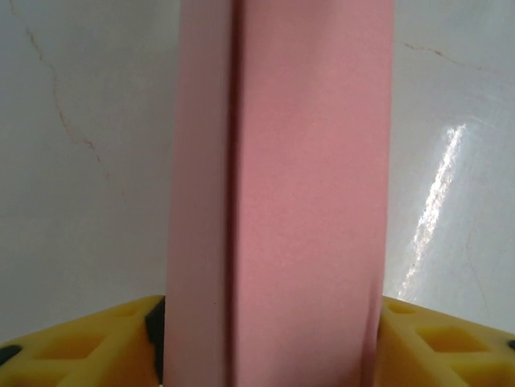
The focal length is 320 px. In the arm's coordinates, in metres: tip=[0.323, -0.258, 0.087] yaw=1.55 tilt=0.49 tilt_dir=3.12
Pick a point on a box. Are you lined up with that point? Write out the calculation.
Box: at (305, 201)
Spot straight below the gripper: (263, 311)
Gap right in the picture ~ 0.009 m
Gap up in the picture ~ 0.032 m
Picture right, in the arm's axes = (cos(yaw), sin(yaw)) = (cos(1.55), sin(1.55)) = (0.021, 1.000)
Picture up, in the arm's axes = (-sin(yaw), cos(yaw)) = (-1.000, 0.021)
Move = gap right * picture right + gap up * picture up = 0.009 * (0.021, 1.000) + 0.032 * (-1.000, 0.021) = (-0.032, 0.010) m
Goal = tip + move = (0.323, -0.258) + (-0.032, 0.010) = (0.291, -0.248) m
Length of the move = sqrt((-0.032)**2 + 0.010**2) = 0.034 m
Lined up (within 0.02 m)? 0.034 >= 0.02, so no
